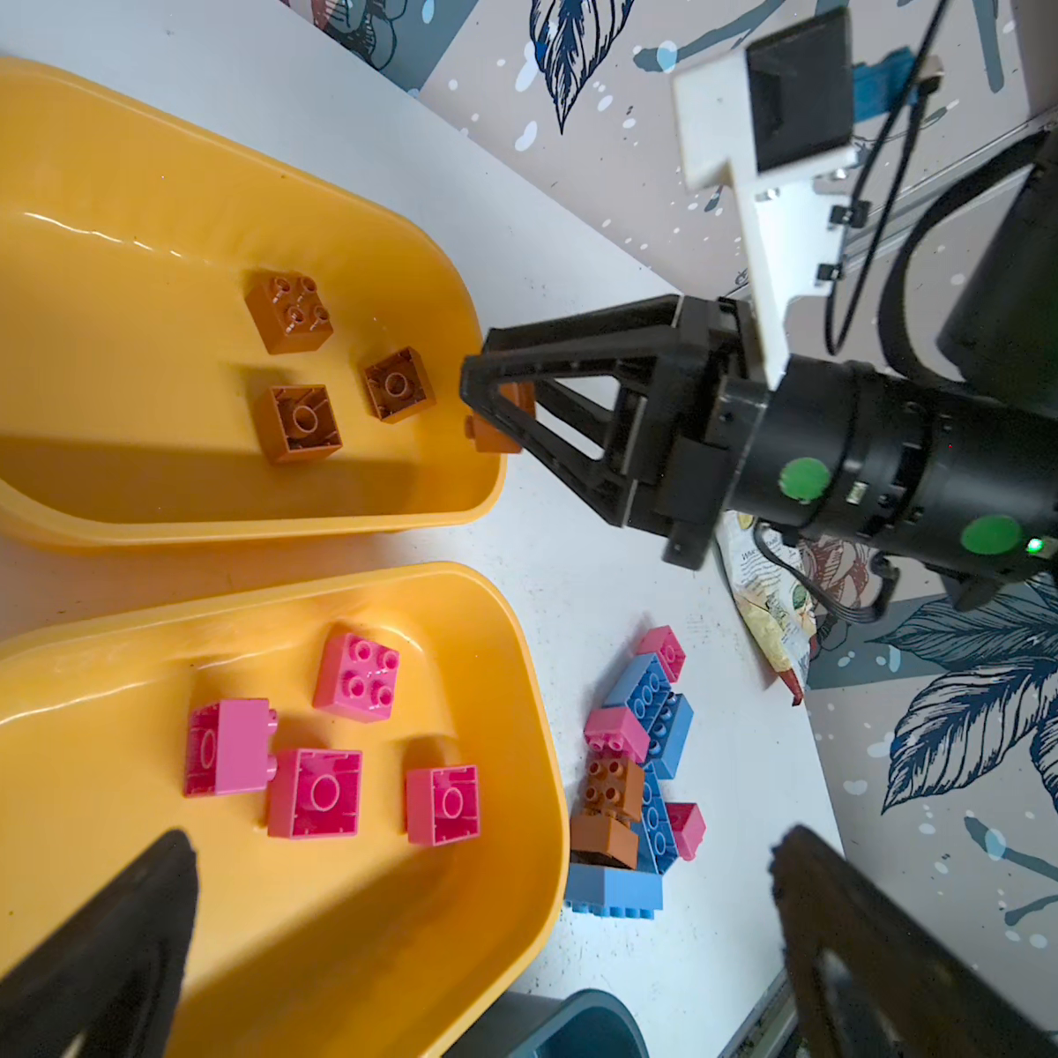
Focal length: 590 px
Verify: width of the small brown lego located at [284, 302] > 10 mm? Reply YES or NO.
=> YES
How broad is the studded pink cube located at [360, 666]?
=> 36 mm
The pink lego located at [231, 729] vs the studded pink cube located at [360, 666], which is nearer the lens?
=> the pink lego
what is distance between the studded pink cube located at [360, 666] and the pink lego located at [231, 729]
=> 70 mm
